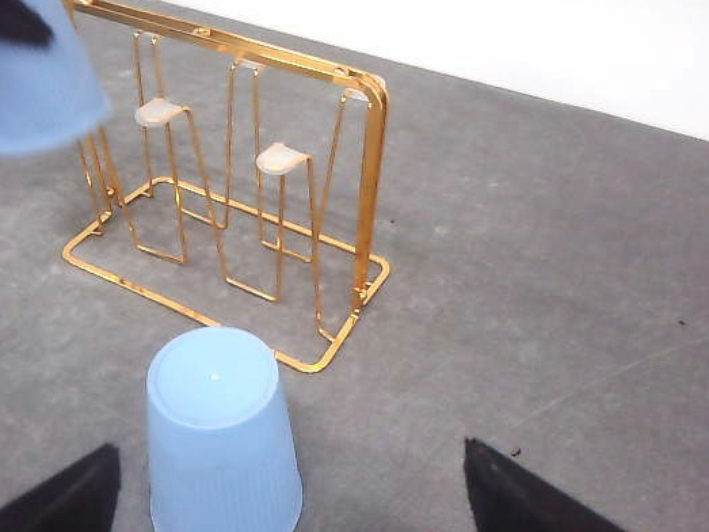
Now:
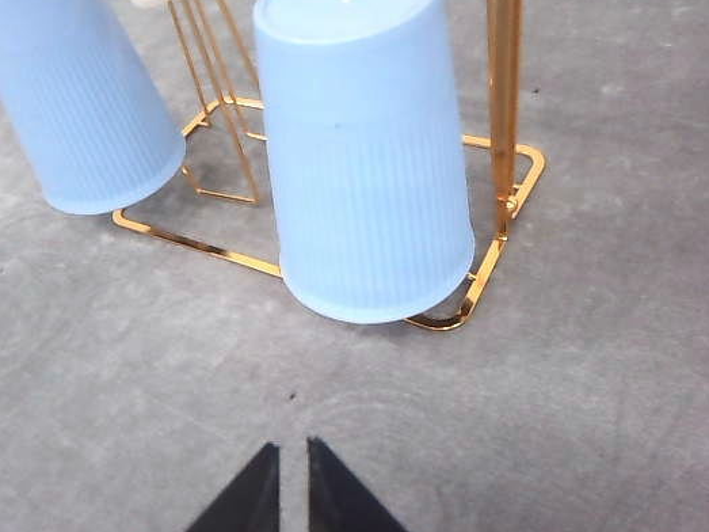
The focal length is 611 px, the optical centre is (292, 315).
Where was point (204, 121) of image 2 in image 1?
[146, 192]
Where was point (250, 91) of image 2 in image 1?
[186, 176]
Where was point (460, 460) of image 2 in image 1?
[306, 458]
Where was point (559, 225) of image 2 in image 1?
[392, 315]
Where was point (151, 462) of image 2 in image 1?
[81, 441]
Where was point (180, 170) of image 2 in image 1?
[125, 226]
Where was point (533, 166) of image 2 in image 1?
[382, 272]
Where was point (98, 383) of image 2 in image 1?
[41, 380]
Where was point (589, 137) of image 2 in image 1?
[420, 260]
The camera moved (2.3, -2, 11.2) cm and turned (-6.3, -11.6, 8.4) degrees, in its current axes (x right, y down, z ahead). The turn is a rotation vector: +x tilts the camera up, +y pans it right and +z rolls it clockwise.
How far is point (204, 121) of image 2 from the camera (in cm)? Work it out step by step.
In image 1: (146, 192)
Lens distortion: small
With the camera's turn undone = (146, 192) rotated by (6.3, 11.6, -8.4) degrees = (249, 139)
Shift in x = 249 - 204 = 45 px
Pixels from centre = 249 - 292 = -43 px
Depth = (focal length * move right - pixels from centre * move ahead) / shift = (611 * 2.3 - (-43) * 11.2) / 45 = (1405.3 - (-481.6)) / 45 = 1886.9 / 45 = 41.9 cm
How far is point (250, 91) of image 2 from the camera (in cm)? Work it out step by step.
In image 1: (186, 176)
Lens distortion: small
With the camera's turn undone = (186, 176) rotated by (6.3, 11.6, -8.4) degrees = (285, 115)
Shift in x = 285 - 250 = 35 px
Pixels from centre = 285 - 292 = -7 px
Depth = (focal length * move right - pixels from centre * move ahead) / shift = (611 * 2.3 - (-7) * 11.2) / 35 = (1405.3 - (-78.4)) / 35 = 1483.7 / 35 = 42.4 cm
